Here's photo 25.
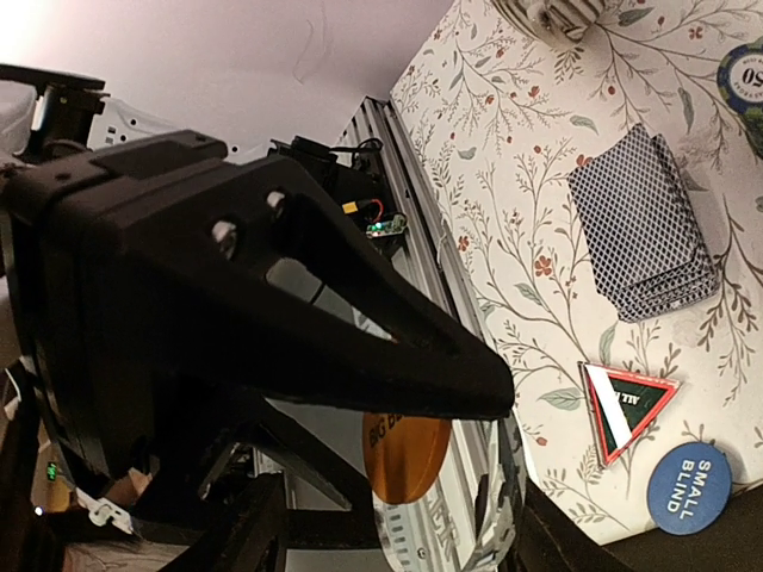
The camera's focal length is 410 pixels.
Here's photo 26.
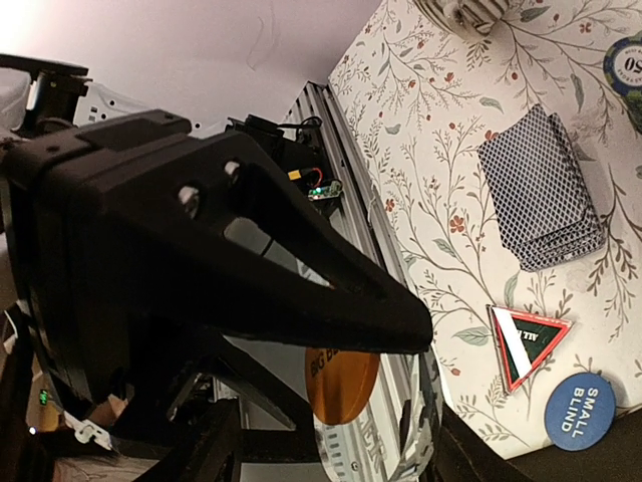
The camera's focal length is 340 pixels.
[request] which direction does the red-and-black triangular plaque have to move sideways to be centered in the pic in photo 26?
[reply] left
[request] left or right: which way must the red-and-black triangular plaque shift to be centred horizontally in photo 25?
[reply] left
